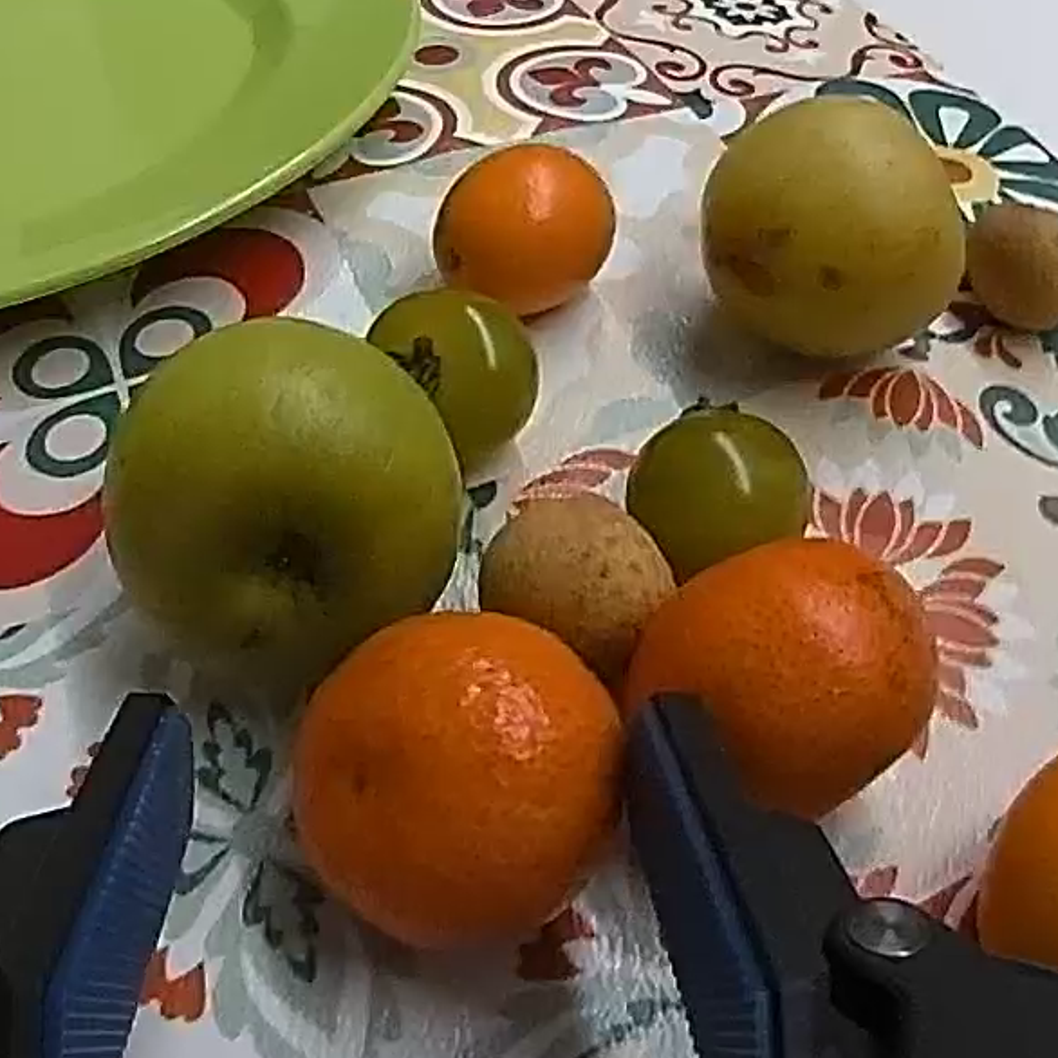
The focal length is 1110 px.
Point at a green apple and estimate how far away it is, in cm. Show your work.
Position in the image: (282, 484)
Endpoints: (133, 608), (423, 389)
Span in the image = √((423 − 133)² + (608 − 389)²) = 363 px
Actual span ≈ 4.7 cm
Distance = focal length × actual span ÷ span in the image = 1110 × 4.7 ÷ 363 = 14.4 cm
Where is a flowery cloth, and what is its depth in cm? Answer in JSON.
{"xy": [1055, 475], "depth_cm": 18.4}
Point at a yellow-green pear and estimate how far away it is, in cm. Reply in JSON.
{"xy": [829, 221], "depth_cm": 17.3}
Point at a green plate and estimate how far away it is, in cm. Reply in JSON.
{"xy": [8, 103], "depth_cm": 26.3}
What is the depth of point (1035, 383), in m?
0.20
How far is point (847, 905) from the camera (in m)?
0.08
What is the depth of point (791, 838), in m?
0.09
